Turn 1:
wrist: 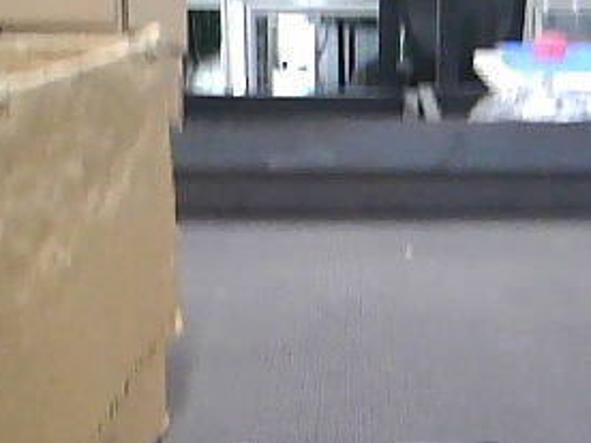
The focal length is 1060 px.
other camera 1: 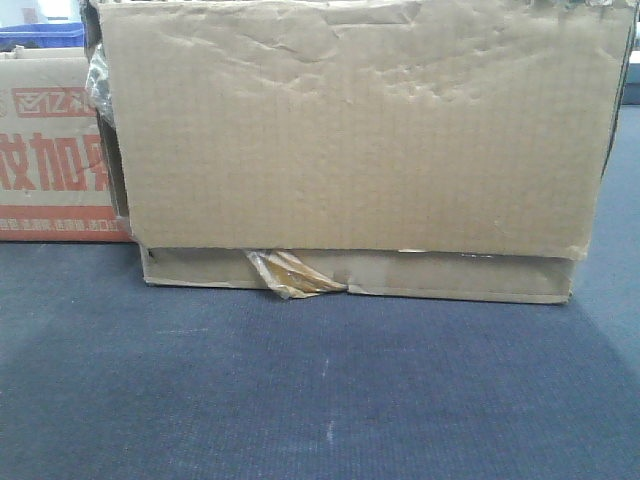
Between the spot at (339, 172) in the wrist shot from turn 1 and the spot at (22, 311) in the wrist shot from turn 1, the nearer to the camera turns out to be the spot at (22, 311) in the wrist shot from turn 1.
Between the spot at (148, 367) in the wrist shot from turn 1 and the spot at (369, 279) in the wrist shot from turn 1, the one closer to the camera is the spot at (148, 367) in the wrist shot from turn 1.
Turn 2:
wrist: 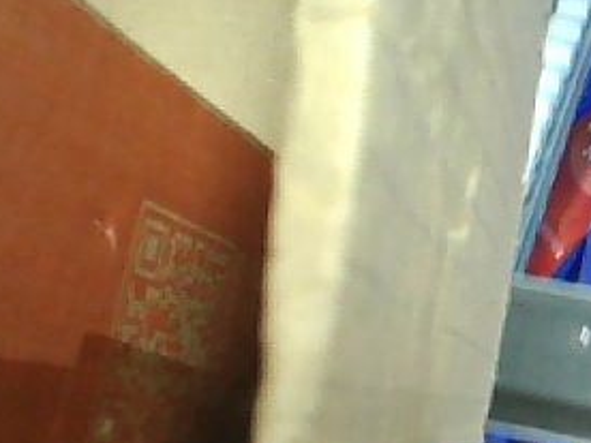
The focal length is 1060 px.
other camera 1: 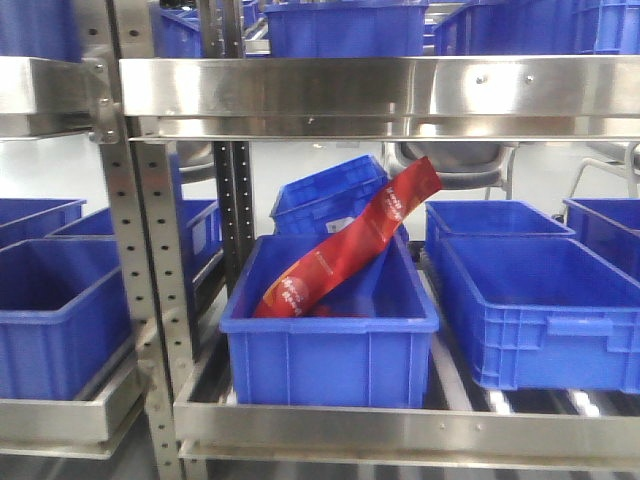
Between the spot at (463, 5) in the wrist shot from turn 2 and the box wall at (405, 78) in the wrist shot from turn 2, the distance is 2.6 centimetres.
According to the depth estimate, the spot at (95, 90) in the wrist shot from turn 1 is 40.3 centimetres from the camera.
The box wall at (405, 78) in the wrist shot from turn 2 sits 9.3 centimetres from the camera.
